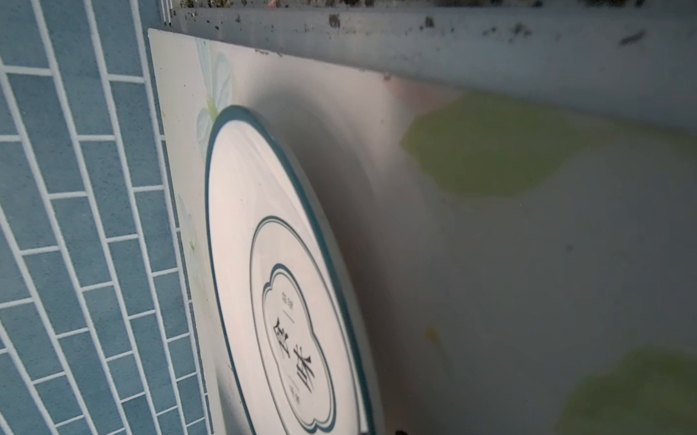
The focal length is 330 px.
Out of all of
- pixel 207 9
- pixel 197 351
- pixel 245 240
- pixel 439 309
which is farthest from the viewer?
pixel 197 351

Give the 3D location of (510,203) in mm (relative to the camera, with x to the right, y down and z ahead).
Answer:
(30, -2, 59)

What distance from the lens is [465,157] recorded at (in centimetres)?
6.7

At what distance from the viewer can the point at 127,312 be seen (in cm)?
52.9

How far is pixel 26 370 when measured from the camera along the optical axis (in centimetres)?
48.4

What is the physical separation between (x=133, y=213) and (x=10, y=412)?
1.061 feet

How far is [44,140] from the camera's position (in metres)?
0.421

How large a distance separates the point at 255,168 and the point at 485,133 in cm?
10.2

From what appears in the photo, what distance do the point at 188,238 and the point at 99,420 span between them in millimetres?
387

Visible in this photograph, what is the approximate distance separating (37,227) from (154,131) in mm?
174

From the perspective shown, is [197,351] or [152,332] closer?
[152,332]

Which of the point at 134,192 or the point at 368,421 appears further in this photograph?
the point at 134,192

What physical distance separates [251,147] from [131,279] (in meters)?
0.485

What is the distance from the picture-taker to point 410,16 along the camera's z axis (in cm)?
9.8

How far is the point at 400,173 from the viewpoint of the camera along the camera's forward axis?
83 mm

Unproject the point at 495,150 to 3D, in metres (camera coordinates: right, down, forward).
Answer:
(0.028, -0.011, 0.061)

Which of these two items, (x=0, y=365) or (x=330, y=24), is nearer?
(x=330, y=24)

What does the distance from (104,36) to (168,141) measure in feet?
0.369

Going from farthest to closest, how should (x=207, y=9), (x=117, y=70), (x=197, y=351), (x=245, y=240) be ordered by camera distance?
(x=197, y=351) → (x=117, y=70) → (x=207, y=9) → (x=245, y=240)

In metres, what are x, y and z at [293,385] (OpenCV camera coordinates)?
(-0.026, 0.077, 0.155)

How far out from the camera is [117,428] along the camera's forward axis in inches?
23.07

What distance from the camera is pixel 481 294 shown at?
0.066 metres

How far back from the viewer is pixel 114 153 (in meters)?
0.458
